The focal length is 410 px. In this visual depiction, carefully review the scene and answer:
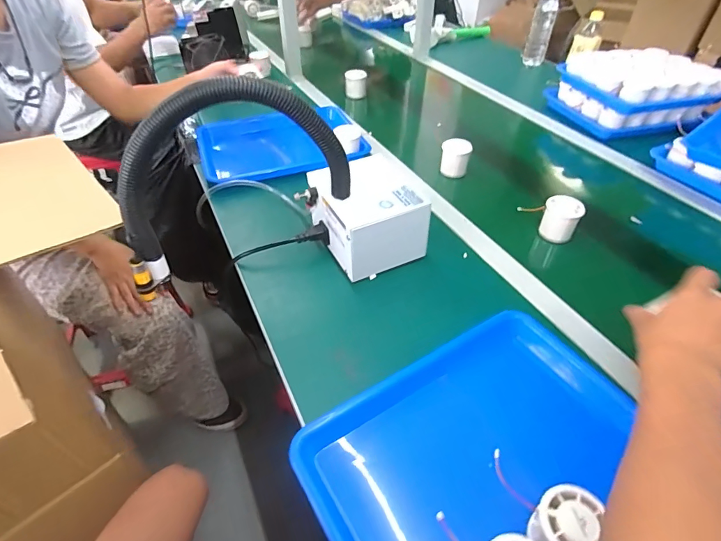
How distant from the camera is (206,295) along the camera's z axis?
1.46m

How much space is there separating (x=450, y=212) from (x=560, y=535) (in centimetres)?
50.6

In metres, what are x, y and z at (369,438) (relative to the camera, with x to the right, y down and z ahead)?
(0.010, 0.180, 0.442)

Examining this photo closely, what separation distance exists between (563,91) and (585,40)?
0.745 feet

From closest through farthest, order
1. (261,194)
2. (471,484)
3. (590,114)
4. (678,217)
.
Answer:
1. (471,484)
2. (261,194)
3. (678,217)
4. (590,114)

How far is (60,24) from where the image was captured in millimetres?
848

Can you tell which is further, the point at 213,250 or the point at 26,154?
the point at 213,250

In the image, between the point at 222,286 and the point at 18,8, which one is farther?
the point at 222,286

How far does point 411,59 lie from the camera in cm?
144.1

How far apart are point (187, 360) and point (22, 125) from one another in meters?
0.58

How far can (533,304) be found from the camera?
0.59 meters

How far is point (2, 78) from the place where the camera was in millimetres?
744

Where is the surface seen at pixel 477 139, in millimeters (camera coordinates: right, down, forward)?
(325, -363, 1139)

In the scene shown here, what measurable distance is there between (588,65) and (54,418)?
1.28 m

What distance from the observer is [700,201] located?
2.601 feet

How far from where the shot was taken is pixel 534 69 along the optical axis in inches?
52.14

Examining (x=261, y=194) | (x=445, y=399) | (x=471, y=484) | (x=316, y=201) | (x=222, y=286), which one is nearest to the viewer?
(x=471, y=484)

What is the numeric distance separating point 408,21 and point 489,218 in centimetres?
90.6

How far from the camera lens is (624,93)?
2.906 feet

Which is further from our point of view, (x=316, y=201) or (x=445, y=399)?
(x=316, y=201)

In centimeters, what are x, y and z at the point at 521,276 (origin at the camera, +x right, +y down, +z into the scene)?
(24.7, 0.9, 63.4)

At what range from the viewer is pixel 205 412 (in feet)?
3.66

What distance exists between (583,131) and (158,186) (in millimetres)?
984
